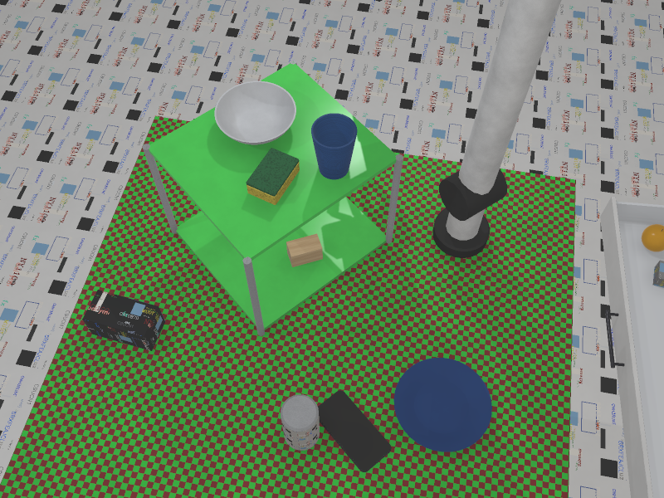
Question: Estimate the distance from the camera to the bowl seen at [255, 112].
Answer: Approx. 1.38 m.

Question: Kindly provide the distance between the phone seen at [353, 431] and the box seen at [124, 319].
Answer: Approx. 0.48 m.

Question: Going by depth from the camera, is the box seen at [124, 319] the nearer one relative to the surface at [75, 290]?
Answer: Yes.

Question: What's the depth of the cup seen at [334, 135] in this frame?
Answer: Approx. 1.29 m.

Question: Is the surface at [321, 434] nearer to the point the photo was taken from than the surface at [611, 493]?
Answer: Yes.

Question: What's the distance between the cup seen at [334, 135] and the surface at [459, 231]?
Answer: Approx. 0.38 m.

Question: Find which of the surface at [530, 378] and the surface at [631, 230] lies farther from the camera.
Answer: The surface at [631, 230].

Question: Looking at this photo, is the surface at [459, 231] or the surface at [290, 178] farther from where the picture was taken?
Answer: The surface at [459, 231].

